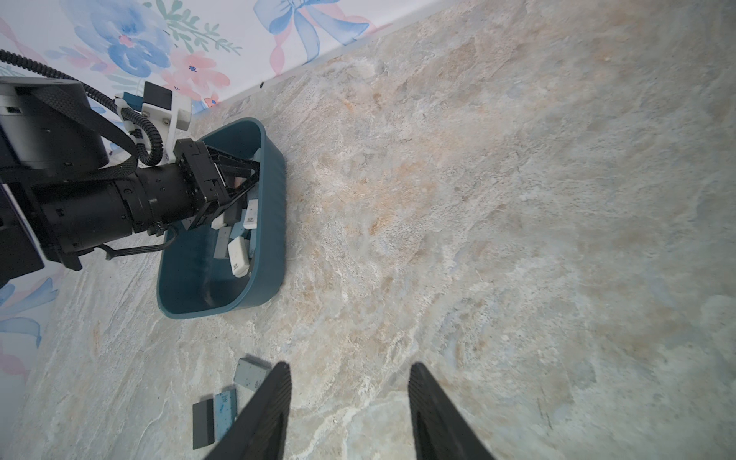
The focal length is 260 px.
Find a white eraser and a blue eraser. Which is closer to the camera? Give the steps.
White eraser: at (236, 248), depth ≈ 34.9 cm
Blue eraser: at (226, 400), depth ≈ 30.5 cm
Depths: 30.5 < 34.9
Answer: blue eraser
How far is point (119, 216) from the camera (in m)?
0.229
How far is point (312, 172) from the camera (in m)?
0.369
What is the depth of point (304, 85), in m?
0.430
